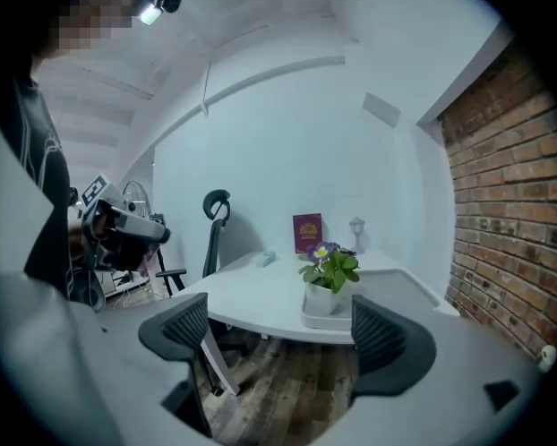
Q1. What's the range from the camera to pixel (276, 192)?
A1. 32.8 in

Q2. Estimate how far from the lens pixel (187, 209) is.
A2. 43.9 in

Q3. What's the distance from my viewpoint to pixel (218, 260)?
A3. 41.0 in

Q4. From this vantage point, how far off is pixel (275, 148)?
A4. 31.8 in

Q5. does the camera sit more than 50 in from pixel (365, 192)
Answer yes or no.
A5. No

